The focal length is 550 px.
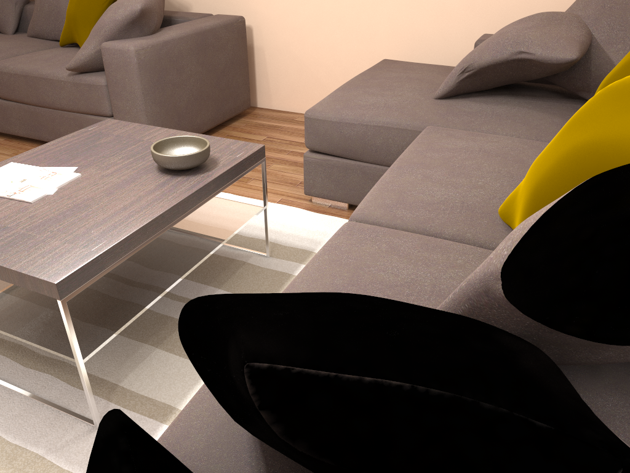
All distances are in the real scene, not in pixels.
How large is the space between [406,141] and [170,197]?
124 cm

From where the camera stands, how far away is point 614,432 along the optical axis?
0.99 meters

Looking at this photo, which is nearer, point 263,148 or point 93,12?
point 263,148

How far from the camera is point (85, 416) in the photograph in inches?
68.5

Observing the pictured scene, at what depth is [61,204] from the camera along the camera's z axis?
71.4 inches

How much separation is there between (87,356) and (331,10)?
10.5ft

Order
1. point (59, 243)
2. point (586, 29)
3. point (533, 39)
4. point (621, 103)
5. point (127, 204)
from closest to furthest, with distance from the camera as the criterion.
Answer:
1. point (621, 103)
2. point (59, 243)
3. point (127, 204)
4. point (533, 39)
5. point (586, 29)

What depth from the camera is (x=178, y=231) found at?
2241 millimetres

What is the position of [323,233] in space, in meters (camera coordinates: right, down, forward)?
(0.05, -0.02, 2.76)

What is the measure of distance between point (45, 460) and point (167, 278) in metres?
0.67

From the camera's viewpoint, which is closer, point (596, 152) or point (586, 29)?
point (596, 152)

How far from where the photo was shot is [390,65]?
350 cm

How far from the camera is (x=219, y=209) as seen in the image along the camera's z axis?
7.93 ft

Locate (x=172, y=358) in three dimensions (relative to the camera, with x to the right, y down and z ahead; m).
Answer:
(-0.51, 0.44, 1.97)

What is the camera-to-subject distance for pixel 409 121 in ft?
8.50

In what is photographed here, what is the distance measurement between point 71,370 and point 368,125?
5.53 ft

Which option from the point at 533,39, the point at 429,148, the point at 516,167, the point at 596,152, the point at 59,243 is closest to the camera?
the point at 596,152

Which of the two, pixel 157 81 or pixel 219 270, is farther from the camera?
pixel 157 81

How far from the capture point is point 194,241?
2172mm

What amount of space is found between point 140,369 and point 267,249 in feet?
2.75

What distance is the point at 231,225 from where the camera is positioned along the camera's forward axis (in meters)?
2.28

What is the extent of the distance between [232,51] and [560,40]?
2374 millimetres

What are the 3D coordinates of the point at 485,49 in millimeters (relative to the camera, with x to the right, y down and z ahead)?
(803, -878, 2566)
